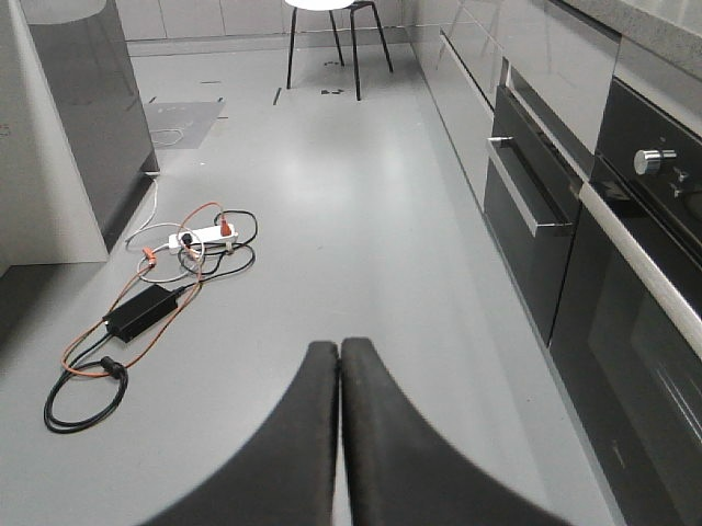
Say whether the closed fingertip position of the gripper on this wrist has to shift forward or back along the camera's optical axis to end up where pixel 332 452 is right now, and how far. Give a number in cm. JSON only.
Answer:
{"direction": "back", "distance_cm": 3.9}

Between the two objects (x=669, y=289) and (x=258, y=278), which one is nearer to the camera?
(x=669, y=289)

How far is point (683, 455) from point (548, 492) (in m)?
0.378

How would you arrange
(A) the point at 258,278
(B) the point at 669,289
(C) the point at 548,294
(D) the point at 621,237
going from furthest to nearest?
(A) the point at 258,278
(C) the point at 548,294
(D) the point at 621,237
(B) the point at 669,289

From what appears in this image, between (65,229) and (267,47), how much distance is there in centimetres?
249.5

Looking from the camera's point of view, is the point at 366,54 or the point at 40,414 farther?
the point at 366,54

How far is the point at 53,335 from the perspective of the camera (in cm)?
146.0

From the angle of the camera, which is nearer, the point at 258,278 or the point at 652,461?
the point at 652,461

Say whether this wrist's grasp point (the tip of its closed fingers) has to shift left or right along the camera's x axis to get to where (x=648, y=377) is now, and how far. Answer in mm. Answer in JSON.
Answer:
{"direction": "right", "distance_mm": 454}

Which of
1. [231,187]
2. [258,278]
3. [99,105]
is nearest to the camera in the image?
[258,278]

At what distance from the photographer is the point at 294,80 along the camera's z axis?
10.598ft

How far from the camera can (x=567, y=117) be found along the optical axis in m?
1.004

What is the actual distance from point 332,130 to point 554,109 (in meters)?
1.587

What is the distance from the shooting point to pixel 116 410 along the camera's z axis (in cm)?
124.4

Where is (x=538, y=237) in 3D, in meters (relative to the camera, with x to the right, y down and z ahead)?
(0.416, -0.004, 1.135)

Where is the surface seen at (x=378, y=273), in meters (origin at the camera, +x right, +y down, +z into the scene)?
(0.123, 0.103, 1.629)

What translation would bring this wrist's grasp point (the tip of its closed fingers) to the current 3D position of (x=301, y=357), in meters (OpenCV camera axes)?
(-0.092, 0.265, 1.228)

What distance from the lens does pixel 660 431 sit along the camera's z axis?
777mm

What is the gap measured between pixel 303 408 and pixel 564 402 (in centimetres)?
126.5

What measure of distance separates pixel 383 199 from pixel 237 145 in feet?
2.763

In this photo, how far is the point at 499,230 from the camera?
161.5 centimetres

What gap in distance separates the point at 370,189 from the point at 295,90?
1.245m

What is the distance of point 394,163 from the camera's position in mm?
2244

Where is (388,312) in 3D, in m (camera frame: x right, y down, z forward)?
(0.138, 0.201, 1.477)

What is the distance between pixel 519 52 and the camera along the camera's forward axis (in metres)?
1.264

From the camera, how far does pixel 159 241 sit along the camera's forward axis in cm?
183.2

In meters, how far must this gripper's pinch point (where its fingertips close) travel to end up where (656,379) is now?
0.815
